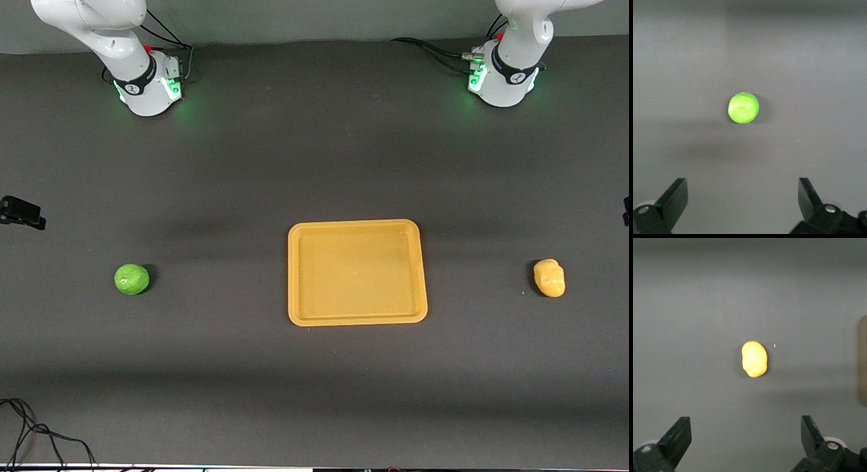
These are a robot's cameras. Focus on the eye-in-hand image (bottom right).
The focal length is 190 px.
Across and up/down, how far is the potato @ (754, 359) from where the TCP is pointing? 0.0 centimetres to the right / 2.8 centimetres up
